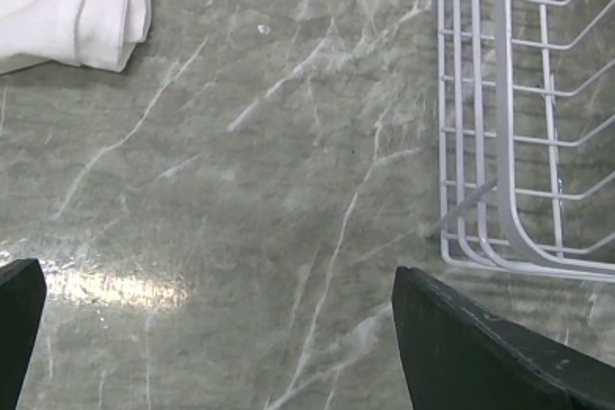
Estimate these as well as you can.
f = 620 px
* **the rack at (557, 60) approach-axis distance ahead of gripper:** 23.0 centimetres
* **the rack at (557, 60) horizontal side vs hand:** right
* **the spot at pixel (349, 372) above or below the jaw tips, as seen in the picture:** below
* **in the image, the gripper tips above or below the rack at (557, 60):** below
